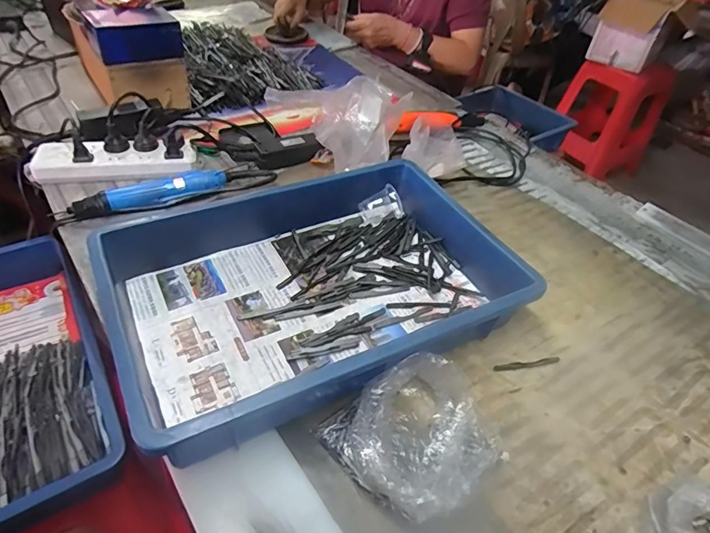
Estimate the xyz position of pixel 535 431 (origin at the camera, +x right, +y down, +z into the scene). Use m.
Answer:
(0.182, 0.168, 0.450)

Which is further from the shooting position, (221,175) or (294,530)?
(221,175)

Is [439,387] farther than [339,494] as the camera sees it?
Yes

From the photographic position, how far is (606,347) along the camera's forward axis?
0.540 m

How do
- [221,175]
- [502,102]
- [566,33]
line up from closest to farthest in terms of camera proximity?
1. [221,175]
2. [502,102]
3. [566,33]

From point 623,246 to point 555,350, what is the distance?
0.265 metres

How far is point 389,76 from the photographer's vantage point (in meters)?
1.034

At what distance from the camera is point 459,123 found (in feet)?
2.866

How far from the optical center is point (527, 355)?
0.518 metres

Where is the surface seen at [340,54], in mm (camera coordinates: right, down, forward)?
(-37, -544, 1138)

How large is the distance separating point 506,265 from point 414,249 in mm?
129

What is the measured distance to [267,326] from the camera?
50.0cm

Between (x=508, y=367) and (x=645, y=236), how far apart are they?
1.264 feet

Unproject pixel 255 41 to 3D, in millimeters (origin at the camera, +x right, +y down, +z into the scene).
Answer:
(-244, -553, 1093)

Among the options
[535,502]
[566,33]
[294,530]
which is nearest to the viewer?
[294,530]

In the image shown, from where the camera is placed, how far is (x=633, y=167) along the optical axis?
204.1 cm

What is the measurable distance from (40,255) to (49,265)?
0.023 metres

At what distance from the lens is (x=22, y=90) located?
3.025 feet

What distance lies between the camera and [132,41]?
0.728 m

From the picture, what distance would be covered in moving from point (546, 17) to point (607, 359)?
188.7 centimetres

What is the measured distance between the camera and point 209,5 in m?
1.283

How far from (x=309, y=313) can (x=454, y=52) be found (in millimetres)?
946

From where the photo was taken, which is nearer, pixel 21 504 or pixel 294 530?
pixel 294 530
